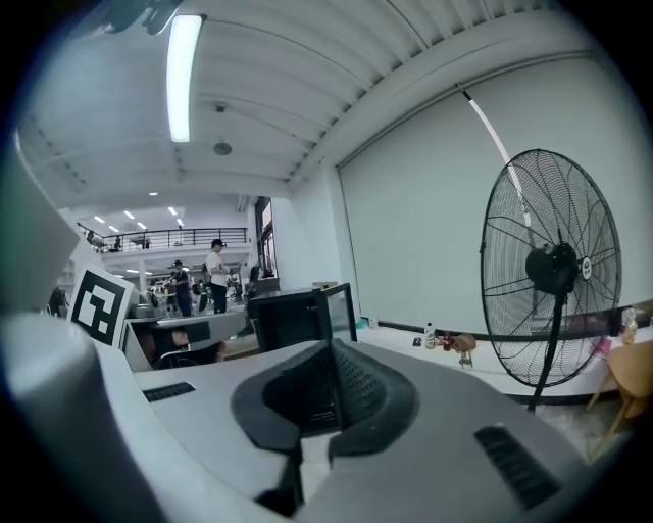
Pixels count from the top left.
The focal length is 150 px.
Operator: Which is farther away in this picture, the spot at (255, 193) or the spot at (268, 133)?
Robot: spot at (255, 193)
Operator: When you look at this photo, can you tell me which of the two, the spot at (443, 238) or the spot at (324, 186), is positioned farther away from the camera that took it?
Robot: spot at (324, 186)
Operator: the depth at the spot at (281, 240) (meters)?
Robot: 3.67
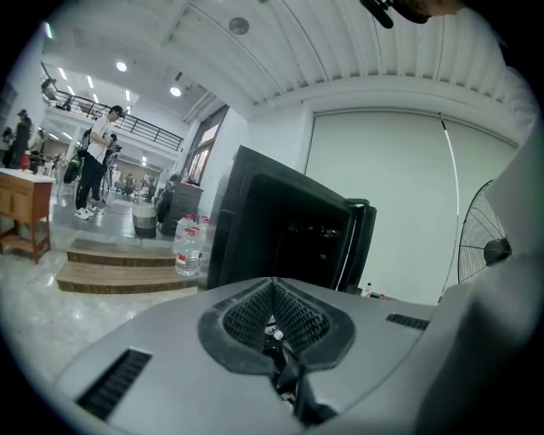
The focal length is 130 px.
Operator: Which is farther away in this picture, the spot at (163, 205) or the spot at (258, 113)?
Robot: spot at (258, 113)
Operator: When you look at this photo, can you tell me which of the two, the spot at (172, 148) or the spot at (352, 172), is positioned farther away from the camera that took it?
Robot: spot at (172, 148)
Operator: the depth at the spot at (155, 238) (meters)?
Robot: 1.47
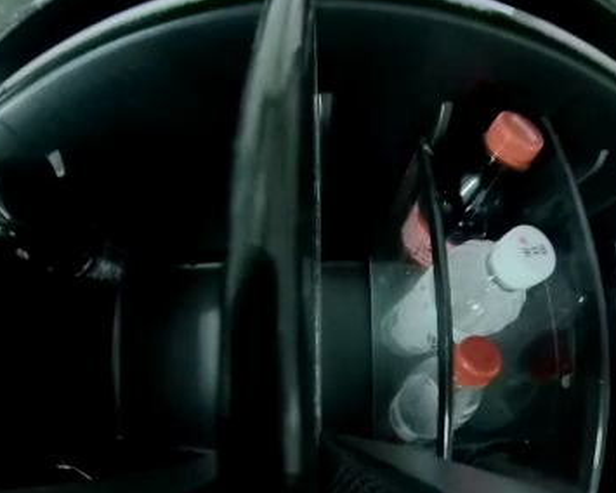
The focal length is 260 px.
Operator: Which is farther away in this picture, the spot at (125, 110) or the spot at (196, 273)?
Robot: spot at (196, 273)
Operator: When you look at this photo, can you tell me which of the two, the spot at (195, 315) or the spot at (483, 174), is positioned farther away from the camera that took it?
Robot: spot at (195, 315)
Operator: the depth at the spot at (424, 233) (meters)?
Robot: 0.19
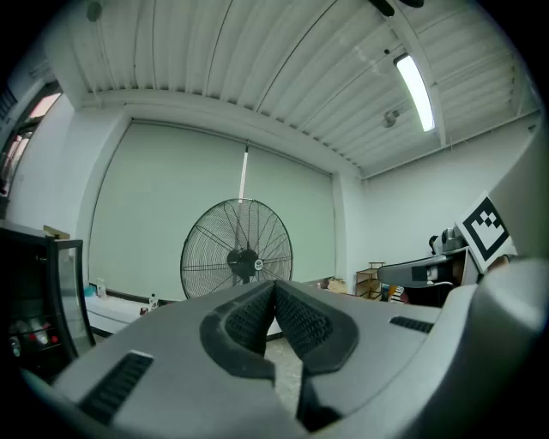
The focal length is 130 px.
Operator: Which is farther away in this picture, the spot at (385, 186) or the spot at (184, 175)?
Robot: spot at (385, 186)
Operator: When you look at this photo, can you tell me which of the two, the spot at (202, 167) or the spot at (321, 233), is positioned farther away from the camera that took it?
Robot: spot at (321, 233)
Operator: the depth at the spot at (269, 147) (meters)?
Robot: 2.00
